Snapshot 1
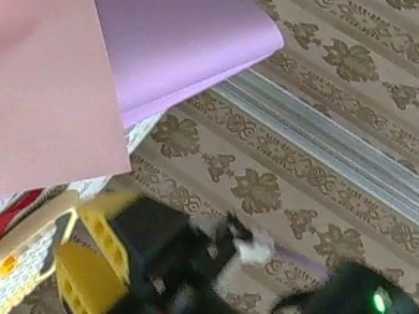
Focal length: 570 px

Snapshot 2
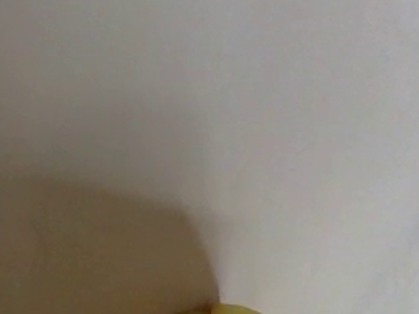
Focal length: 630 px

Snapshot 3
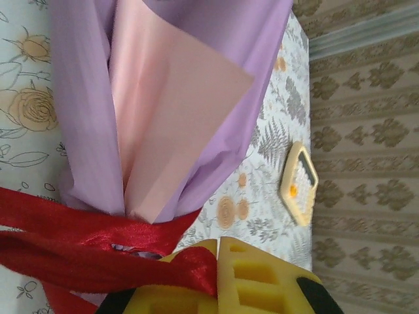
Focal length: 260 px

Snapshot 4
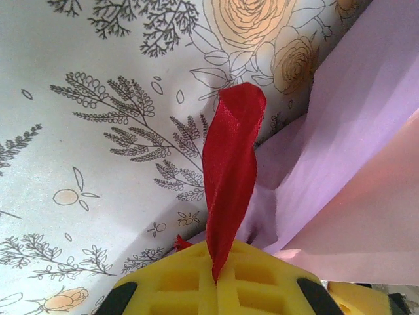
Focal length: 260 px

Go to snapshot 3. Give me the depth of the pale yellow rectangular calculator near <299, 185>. 45.8 cm
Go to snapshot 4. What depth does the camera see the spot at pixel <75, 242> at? 11.1 cm
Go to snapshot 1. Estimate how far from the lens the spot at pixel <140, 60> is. 17.8 cm
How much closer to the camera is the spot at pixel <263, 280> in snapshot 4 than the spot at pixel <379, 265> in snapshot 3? 47.5 cm
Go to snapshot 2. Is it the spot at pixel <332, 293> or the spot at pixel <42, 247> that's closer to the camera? the spot at pixel <42, 247>
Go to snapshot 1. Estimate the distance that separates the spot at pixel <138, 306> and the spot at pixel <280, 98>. 51.1 cm
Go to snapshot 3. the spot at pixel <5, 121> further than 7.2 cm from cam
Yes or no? yes
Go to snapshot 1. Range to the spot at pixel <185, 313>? 33.2 cm
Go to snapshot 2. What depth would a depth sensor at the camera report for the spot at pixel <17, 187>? 6.4 cm
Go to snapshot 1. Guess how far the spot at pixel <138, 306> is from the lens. 36.7 cm
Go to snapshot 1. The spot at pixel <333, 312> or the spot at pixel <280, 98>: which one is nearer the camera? the spot at pixel <333, 312>
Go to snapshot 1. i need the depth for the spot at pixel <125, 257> 32.9 cm
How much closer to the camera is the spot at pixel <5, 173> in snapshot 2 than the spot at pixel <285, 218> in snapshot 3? 40.0 cm
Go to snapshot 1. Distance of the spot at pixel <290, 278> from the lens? 76.0 cm
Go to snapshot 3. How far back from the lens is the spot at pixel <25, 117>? 15.1 cm
